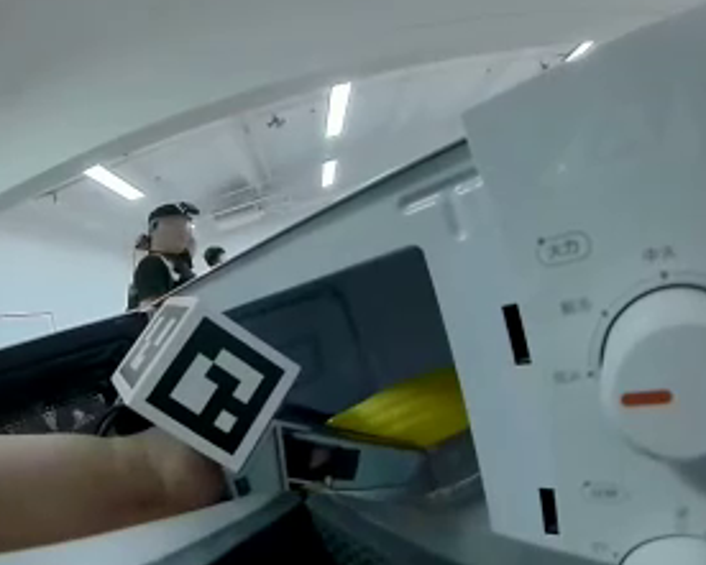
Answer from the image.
What's the camera's distance to the control panel near (x=648, y=377)?
Answer:
7.5 centimetres
